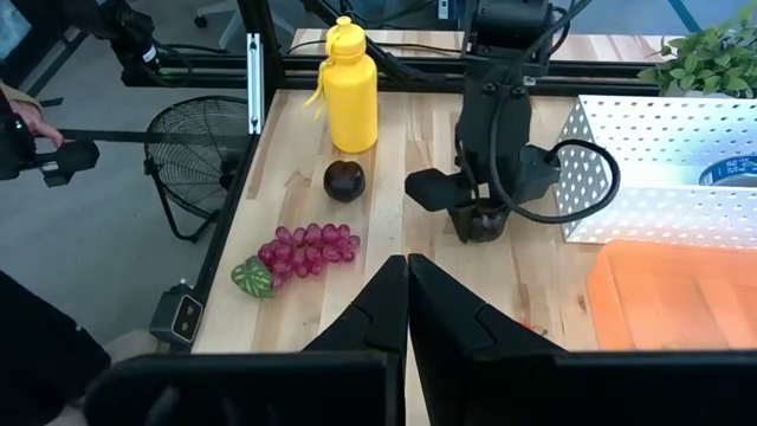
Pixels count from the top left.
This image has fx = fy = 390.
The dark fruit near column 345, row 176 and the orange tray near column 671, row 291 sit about 0.420 meters from each other.
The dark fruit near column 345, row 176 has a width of 0.053 meters.
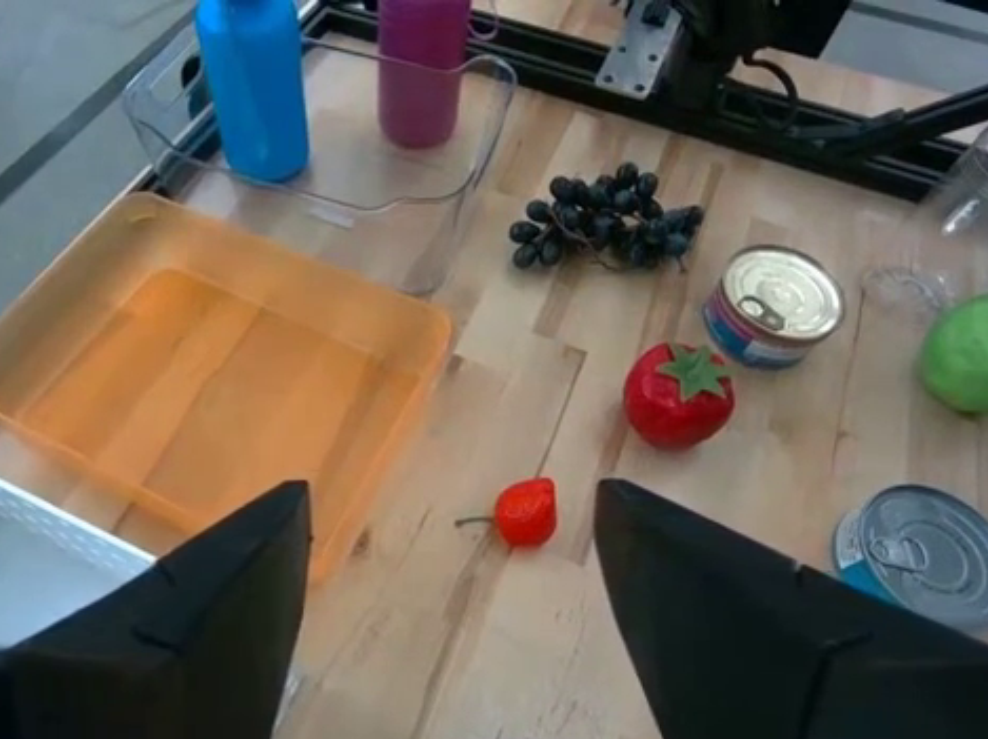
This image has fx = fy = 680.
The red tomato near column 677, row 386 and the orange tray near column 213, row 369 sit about 0.306 meters from each other.
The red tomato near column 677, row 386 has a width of 0.062 meters.
